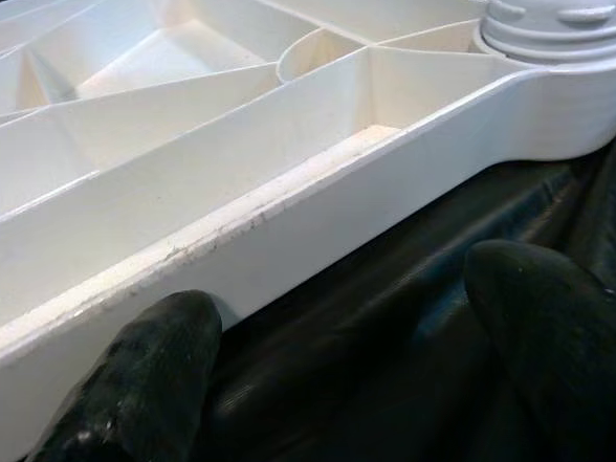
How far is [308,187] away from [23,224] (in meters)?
0.073

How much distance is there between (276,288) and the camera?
108 mm

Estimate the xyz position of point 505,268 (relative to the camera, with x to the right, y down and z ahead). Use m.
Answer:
(0.038, 0.007, 0.083)

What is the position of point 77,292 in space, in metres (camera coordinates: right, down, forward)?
(-0.068, 0.018, 0.122)

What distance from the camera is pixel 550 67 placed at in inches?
4.61

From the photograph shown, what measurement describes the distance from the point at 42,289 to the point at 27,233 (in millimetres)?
20

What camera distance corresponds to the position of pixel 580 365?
0.203 ft

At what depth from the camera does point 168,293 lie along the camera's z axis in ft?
0.297

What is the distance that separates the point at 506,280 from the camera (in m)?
0.082

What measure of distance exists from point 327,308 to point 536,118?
86mm

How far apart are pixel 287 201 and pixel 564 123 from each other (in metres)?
0.093

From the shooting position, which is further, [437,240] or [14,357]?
[437,240]

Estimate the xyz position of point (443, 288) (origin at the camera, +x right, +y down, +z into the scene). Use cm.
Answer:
(3.7, 1.6, 11.6)

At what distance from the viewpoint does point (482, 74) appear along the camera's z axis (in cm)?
12.9

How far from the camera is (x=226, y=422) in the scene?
97 mm

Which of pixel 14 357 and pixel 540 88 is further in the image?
pixel 540 88

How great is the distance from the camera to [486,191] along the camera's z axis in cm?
13.4

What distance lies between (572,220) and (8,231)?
0.508 ft

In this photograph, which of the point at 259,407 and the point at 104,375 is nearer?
the point at 104,375

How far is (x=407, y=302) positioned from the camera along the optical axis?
114 millimetres
